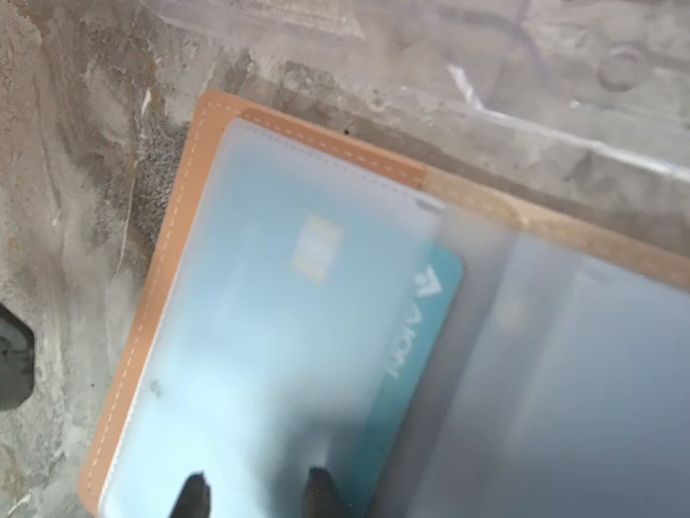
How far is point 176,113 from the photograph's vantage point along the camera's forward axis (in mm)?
142

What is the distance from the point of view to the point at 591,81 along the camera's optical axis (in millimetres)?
92

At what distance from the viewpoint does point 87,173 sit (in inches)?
6.37

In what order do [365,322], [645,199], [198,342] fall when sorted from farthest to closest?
1. [198,342]
2. [365,322]
3. [645,199]

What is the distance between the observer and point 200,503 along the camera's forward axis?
8.6 centimetres

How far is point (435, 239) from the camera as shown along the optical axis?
0.103 metres

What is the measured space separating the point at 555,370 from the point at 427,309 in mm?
22

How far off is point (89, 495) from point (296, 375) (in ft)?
0.264

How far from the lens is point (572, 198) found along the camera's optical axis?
93 mm

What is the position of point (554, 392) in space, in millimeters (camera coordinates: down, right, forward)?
(19, 31, 93)

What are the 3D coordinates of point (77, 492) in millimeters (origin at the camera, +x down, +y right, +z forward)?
(62, -77, 153)

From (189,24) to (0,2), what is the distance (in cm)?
12.9

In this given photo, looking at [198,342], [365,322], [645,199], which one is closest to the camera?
[645,199]

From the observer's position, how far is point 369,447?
0.106 metres

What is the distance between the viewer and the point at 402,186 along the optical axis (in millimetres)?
107

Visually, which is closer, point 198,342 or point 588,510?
point 588,510

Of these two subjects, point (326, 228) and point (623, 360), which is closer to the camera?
point (623, 360)

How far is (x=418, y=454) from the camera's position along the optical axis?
103 millimetres

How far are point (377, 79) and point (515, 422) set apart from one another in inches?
2.51

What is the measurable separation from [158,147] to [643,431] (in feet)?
0.400

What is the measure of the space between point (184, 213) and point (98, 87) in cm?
6.2

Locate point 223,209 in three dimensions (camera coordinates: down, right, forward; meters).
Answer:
(-0.011, -0.030, 0.129)
